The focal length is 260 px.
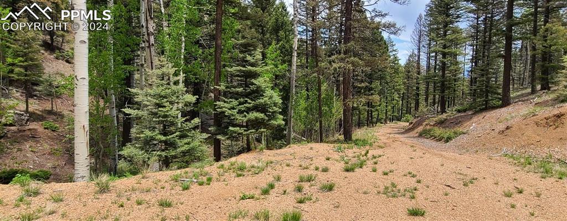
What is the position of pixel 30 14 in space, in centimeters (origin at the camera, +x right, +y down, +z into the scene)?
(-2415, -913, 2433)

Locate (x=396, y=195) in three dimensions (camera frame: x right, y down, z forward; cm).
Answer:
(205, 154, 463)

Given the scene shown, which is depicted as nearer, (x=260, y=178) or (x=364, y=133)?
(x=260, y=178)

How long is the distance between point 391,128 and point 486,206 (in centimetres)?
2919

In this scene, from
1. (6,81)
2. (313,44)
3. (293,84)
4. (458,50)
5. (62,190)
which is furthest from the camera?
(458,50)

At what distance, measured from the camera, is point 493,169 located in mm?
6676

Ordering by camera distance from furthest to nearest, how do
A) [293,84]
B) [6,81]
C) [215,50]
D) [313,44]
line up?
[6,81], [313,44], [293,84], [215,50]

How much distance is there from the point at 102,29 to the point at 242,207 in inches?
398

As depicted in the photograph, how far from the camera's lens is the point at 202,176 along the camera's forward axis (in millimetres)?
5742

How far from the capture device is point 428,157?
816cm

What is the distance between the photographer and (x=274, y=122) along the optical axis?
34.5 ft

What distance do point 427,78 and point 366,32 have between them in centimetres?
2026

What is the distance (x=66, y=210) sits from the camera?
3.60 metres

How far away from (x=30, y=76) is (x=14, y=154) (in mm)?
7042

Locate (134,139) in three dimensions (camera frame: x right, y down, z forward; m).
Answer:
(-6.37, 1.25, 10.89)

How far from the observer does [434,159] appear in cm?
775

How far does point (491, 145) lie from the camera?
10.4 m

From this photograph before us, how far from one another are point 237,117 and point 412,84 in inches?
1566

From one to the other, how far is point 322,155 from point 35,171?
7936mm

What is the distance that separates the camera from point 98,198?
415 centimetres

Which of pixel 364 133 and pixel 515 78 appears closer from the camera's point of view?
pixel 364 133

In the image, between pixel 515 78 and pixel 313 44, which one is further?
pixel 515 78

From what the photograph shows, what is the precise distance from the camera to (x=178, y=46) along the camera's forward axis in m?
11.6
